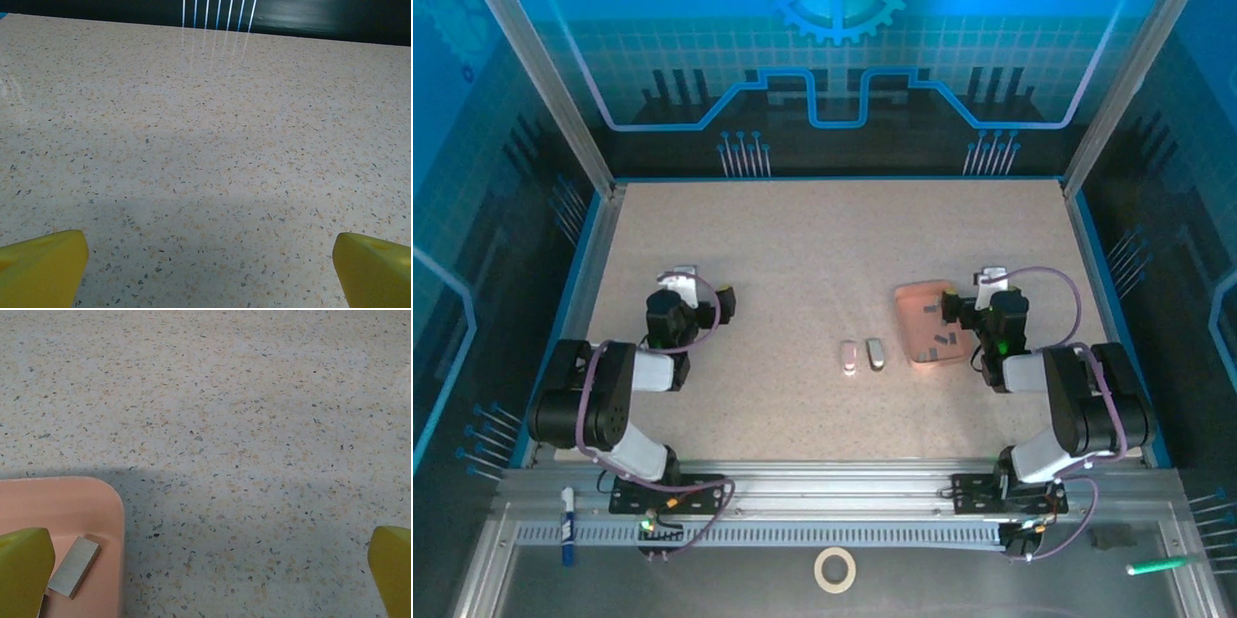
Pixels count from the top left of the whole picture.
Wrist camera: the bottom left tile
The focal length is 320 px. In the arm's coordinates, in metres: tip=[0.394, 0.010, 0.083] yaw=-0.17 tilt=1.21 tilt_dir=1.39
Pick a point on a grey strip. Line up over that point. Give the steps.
Grey strip: pixel (74, 566)
Where the gripper would land: (202, 607)
Gap right in the picture ~ -0.063 m
Gap up in the picture ~ 0.017 m
Picture right, in the arm's axes = (cos(yaw), sin(yaw)) = (cos(-0.17), sin(-0.17)) = (0.986, -0.169)
Picture up, in the arm's axes = (-sin(yaw), cos(yaw)) = (0.169, 0.986)
Move = gap right * picture right + gap up * picture up = -0.063 * (0.986, -0.169) + 0.017 * (0.169, 0.986) = (-0.059, 0.027) m
Target = tip + move = (0.394, 0.010) + (-0.059, 0.027) = (0.335, 0.037) m
Length of the move = sqrt((-0.059)**2 + 0.027**2) = 0.065 m
Lined up already (within 0.02 m)? 0.065 >= 0.02, so no
